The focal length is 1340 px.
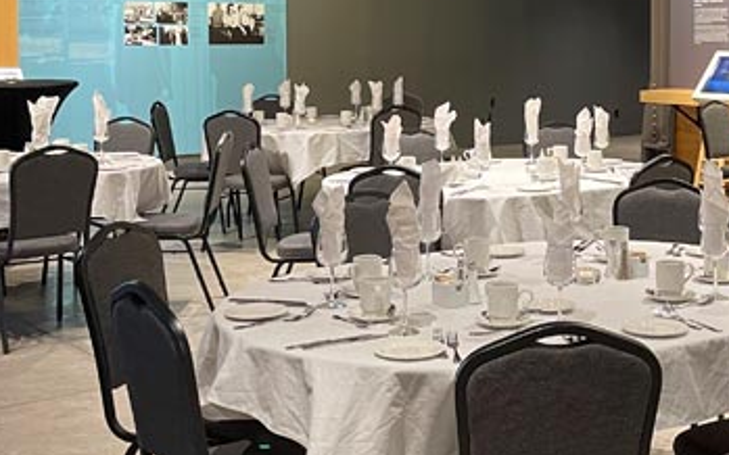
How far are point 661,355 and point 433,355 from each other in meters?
0.58

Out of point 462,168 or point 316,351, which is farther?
point 462,168

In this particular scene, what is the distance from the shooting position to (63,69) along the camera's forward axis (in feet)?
43.7

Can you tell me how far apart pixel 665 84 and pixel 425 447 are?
9960 mm

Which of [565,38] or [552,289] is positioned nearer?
[552,289]

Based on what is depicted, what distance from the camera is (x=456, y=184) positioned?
6.89 metres

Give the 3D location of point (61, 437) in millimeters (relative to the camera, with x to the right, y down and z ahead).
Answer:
(-1151, 799, 5416)

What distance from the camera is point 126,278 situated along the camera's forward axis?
4057 mm

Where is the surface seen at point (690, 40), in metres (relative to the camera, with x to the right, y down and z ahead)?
(3.03, -1.74, 12.19)

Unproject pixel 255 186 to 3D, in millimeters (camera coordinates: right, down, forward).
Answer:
(-526, -204, 6695)

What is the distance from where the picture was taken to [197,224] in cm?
746

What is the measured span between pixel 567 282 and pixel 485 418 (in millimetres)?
1279

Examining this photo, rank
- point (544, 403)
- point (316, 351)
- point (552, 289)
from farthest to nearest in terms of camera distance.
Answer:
point (552, 289), point (316, 351), point (544, 403)

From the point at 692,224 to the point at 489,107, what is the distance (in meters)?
11.6

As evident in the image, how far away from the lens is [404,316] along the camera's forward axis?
3.61m

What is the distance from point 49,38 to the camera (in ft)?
43.2

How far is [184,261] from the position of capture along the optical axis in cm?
919

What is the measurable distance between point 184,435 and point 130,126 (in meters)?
6.18

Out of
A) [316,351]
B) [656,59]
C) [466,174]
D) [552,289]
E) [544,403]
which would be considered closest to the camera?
[544,403]

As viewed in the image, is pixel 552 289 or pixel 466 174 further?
pixel 466 174

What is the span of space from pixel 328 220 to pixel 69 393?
252 cm

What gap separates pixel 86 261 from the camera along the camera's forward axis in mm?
3803

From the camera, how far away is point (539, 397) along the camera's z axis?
108 inches
